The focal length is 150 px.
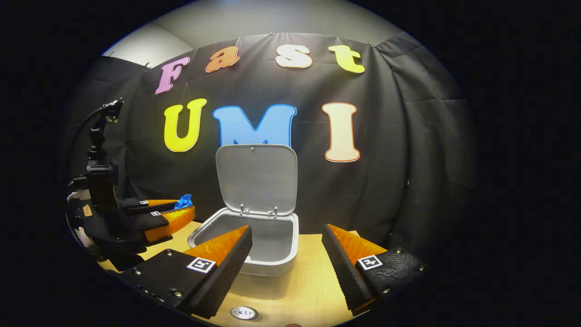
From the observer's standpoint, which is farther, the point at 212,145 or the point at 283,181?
the point at 212,145

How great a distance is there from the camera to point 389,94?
2.166ft

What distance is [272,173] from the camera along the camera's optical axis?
0.377 meters

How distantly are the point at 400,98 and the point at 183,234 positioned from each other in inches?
64.49

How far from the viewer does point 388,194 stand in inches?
29.10

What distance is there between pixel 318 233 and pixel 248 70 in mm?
1132

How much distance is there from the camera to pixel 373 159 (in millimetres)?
719

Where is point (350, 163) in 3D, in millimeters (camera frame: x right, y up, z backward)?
(326, 17, -716)

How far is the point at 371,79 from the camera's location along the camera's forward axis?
0.633m

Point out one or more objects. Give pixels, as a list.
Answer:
- counter (308, 290)

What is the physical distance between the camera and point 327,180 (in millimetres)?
724

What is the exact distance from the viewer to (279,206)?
396 mm

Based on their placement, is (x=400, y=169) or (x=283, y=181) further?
(x=400, y=169)

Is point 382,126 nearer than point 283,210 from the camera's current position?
No

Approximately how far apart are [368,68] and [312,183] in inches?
35.14

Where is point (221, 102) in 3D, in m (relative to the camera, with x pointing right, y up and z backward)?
(-0.349, 0.378, -0.642)

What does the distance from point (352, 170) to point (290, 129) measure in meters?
0.398

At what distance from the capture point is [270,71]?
2.030ft
